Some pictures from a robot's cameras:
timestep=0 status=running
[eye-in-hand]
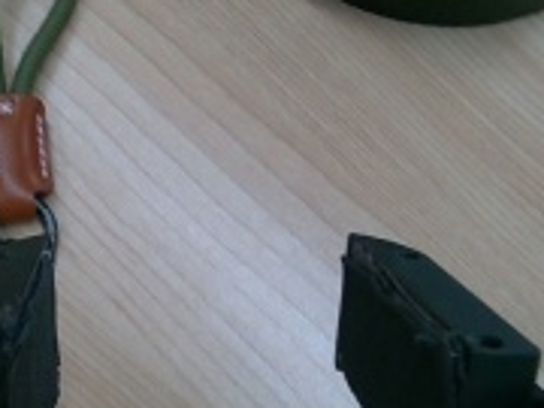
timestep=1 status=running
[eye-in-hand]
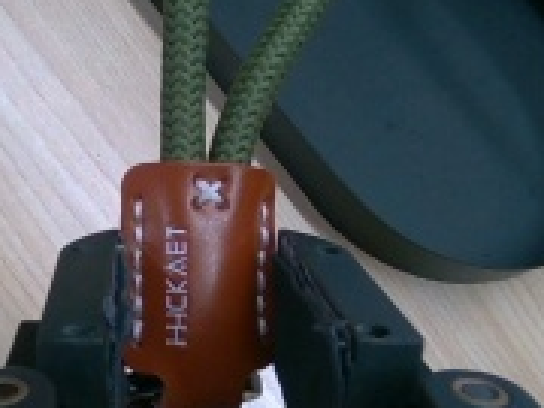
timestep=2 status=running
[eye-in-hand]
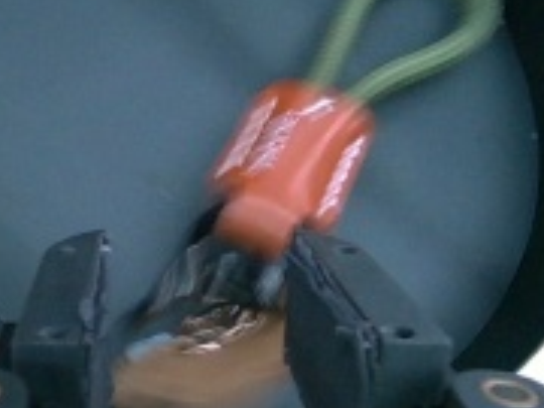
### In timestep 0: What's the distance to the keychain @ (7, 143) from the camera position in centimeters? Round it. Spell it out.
Nineteen centimetres.

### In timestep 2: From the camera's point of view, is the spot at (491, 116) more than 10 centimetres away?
Yes.

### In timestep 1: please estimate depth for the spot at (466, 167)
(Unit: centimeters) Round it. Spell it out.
Thirty centimetres.

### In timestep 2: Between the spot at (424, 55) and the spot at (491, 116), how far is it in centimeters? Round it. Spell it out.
Two centimetres.

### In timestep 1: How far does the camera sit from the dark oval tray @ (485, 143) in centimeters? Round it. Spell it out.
Thirty-one centimetres.

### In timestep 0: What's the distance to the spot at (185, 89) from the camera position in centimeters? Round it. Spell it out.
Twenty-two centimetres.

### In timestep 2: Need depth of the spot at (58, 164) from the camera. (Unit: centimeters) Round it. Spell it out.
Sixteen centimetres.

